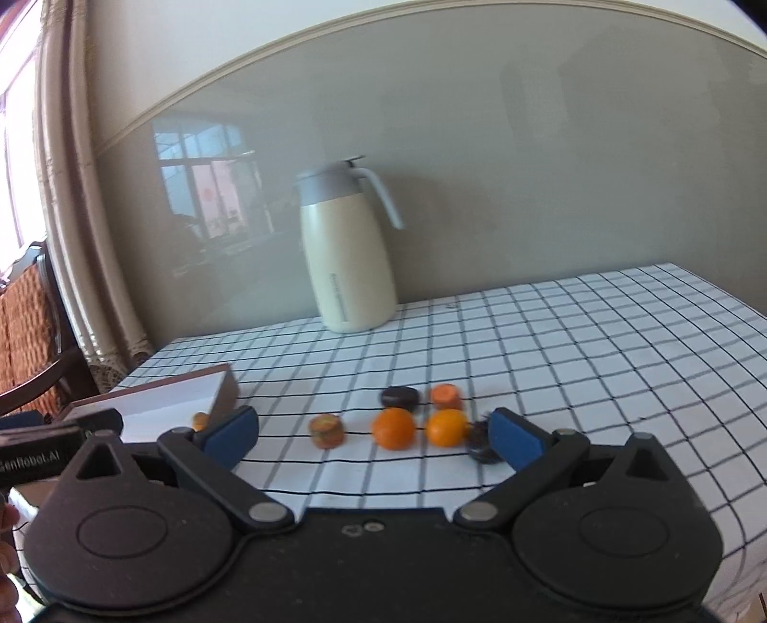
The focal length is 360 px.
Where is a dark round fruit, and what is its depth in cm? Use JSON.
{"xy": [406, 398], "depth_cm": 34.0}
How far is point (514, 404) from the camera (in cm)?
32.4
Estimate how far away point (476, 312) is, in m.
0.543
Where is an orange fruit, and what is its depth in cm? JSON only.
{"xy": [392, 429], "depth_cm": 29.4}
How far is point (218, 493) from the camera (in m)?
0.061
